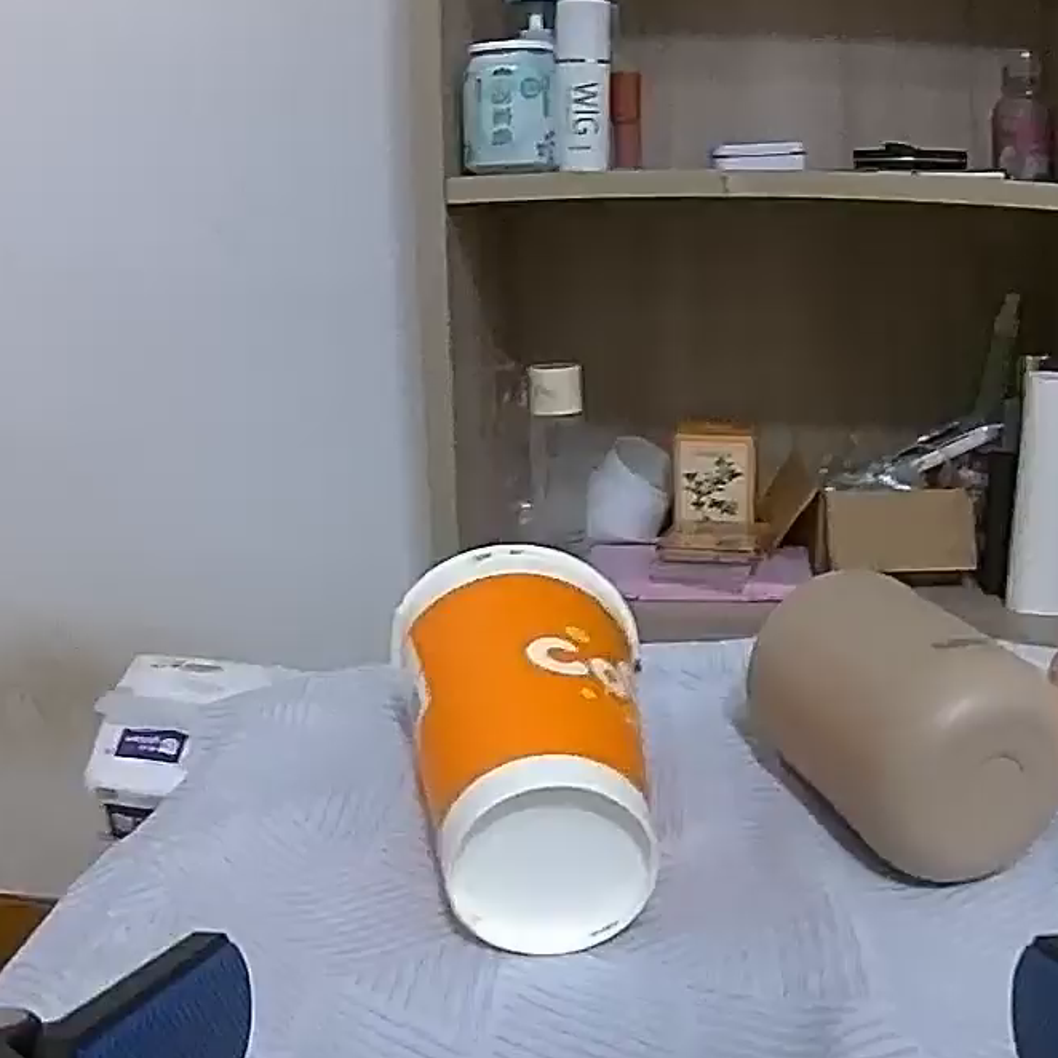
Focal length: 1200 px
> In the real world, how wide is the orange cup?
(A) 22.8 cm
(B) 15.1 cm
(C) 10.0 cm
(D) 6.6 cm
(D)
> For the tan bottle, is its width over 4.4 cm?
(A) No
(B) Yes
(B)
> Say how far the tan bottle located at (902, 715) is from the orange cup located at (520, 643).
(A) 11.8 cm
(B) 49.9 cm
(C) 5.7 cm
(D) 24.3 cm
(A)
